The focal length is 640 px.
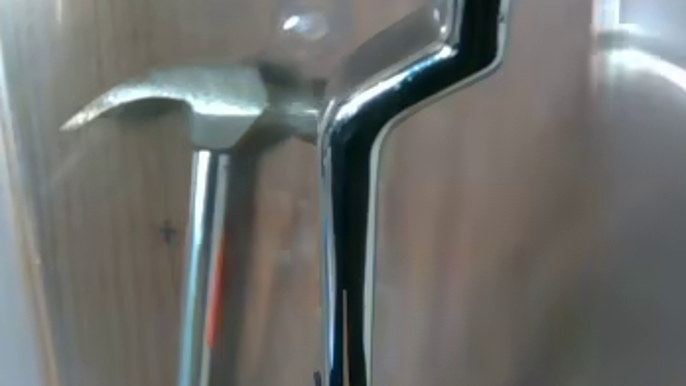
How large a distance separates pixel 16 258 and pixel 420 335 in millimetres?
119

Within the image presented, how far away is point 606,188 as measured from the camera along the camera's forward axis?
0.621ft

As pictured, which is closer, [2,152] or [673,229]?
[2,152]

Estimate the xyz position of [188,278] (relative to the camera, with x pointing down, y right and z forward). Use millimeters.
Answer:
(25, -44, 182)

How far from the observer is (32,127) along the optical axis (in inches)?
6.68

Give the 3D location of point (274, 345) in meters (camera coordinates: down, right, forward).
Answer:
(0.046, -0.020, 0.190)

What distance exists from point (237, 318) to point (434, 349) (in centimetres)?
6.1

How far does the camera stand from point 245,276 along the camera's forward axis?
0.18 metres

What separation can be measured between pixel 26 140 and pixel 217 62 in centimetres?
5.5

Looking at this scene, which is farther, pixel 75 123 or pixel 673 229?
pixel 673 229

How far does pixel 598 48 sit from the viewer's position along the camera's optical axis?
0.589 ft

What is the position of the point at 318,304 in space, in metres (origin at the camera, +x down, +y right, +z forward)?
(0.033, -0.007, 0.188)

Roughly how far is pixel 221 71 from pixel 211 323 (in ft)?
0.24

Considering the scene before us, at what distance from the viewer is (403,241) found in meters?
0.18

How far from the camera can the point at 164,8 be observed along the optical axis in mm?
166

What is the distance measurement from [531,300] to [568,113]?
0.187ft

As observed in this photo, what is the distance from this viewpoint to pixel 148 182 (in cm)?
17.6

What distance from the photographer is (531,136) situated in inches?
7.20

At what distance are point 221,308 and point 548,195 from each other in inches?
3.98

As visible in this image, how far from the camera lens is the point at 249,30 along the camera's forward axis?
17.0cm
